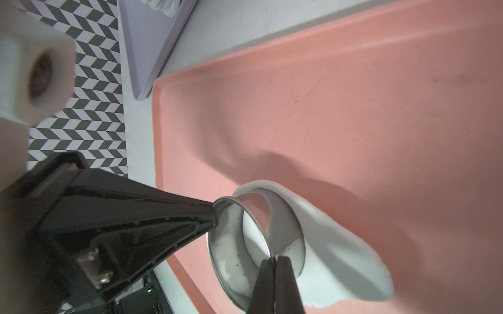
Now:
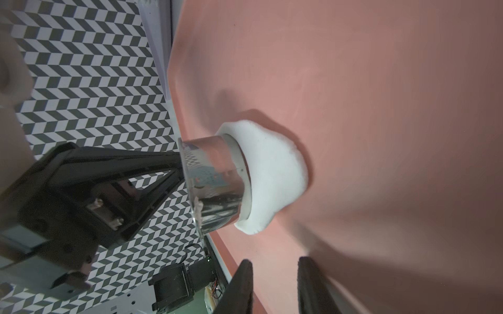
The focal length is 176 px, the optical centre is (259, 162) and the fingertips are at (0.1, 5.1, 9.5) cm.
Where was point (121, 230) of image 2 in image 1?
[105, 289]
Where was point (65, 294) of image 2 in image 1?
out of view
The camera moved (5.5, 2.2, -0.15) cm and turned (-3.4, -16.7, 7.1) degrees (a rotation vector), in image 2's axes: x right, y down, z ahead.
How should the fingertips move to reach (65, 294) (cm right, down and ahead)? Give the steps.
In image 1: out of view, so can't triangulate
Depth by eye ~ 12.3 cm
Right of the camera ~ -13.7 cm
Down from the camera ~ 8.6 cm
Offset = (right, down, depth) - fingertips = (-13.7, 8.6, 12.3) - (0.1, 5.1, 9.5) = (-13.8, 3.5, 2.8) cm
If I closed now, would that point be between the fingertips? no
